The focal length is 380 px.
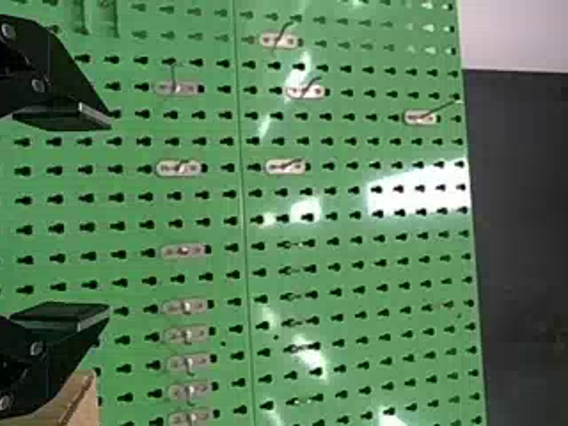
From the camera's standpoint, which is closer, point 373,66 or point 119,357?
point 119,357

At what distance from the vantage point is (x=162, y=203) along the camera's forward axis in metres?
0.67

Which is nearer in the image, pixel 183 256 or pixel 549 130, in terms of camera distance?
pixel 183 256

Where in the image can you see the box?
(75, 407)

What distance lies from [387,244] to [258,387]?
37.1 cm

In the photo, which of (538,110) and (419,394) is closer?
(419,394)

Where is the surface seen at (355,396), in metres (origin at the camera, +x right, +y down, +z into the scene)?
(0.139, 0.357, 0.743)

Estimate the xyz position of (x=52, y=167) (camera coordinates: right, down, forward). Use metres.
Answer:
(-0.398, -0.078, 0.643)

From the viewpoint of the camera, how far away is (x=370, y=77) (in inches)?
30.67

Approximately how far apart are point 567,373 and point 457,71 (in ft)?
5.65

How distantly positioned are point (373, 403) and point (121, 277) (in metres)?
0.54

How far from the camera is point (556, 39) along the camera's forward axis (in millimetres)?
1631

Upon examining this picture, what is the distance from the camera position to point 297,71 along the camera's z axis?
742 mm

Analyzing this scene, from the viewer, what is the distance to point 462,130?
0.83 meters

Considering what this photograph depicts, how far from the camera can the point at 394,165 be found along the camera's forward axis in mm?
789

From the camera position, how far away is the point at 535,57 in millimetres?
1620

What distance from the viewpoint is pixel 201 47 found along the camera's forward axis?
703mm

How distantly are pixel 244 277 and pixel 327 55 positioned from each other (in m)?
0.46
